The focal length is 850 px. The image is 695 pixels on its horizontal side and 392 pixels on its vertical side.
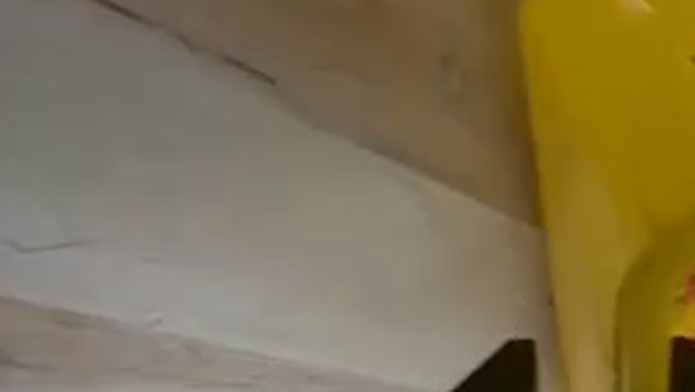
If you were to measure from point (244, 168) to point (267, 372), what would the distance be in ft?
0.157

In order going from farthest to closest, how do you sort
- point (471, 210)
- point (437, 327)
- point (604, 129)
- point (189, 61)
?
point (437, 327), point (471, 210), point (189, 61), point (604, 129)

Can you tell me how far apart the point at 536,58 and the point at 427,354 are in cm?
7.5

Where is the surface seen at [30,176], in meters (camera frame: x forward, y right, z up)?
(0.118, -0.039, 0.002)

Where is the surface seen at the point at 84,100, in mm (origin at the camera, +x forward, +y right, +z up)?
(112, -31, 11)

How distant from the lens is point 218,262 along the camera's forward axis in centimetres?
13.5

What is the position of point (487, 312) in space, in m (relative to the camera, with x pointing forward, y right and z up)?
(0.160, 0.027, -0.022)

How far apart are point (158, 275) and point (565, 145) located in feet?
0.221

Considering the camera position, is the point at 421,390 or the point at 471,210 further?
the point at 421,390

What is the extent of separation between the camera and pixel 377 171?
12.9 centimetres

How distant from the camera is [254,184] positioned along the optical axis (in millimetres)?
127

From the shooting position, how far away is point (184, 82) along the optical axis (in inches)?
4.43

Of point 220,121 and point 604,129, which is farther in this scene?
point 220,121

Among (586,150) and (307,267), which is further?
(307,267)

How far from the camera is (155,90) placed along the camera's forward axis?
4.44 inches

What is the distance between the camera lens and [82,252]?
0.419ft

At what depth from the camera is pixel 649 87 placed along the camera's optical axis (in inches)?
3.24

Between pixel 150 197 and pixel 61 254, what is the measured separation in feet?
0.050

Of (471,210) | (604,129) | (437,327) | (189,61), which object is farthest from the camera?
(437,327)

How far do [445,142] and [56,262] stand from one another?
0.188ft

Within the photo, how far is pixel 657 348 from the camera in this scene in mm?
73

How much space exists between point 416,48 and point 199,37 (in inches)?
1.09

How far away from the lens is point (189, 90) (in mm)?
114
